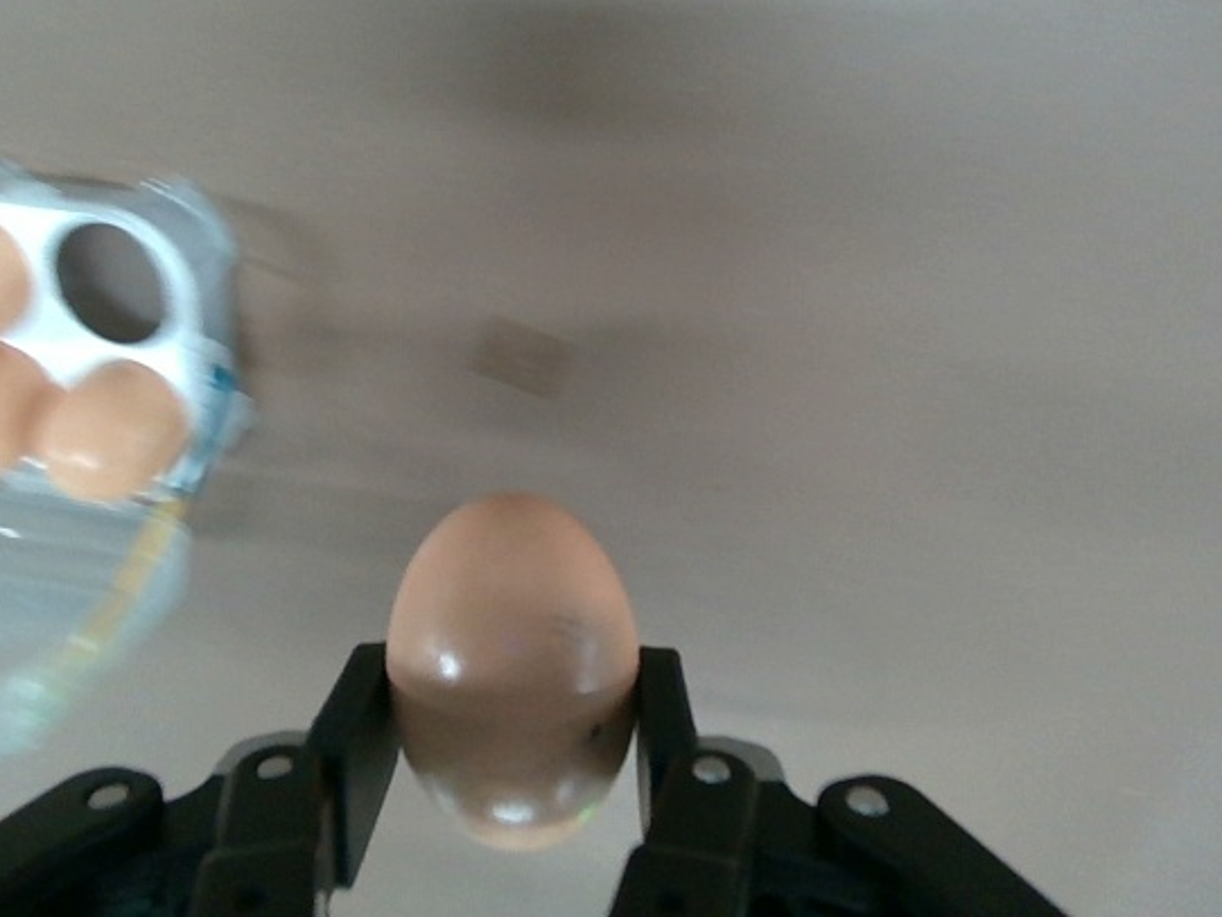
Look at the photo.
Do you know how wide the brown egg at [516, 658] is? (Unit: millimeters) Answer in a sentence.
Measured across, the brown egg at [516, 658] comes to 40 millimeters.
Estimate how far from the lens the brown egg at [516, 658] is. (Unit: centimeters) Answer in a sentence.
From the viewpoint of this photo, the brown egg at [516, 658] is 13.3 centimeters away.
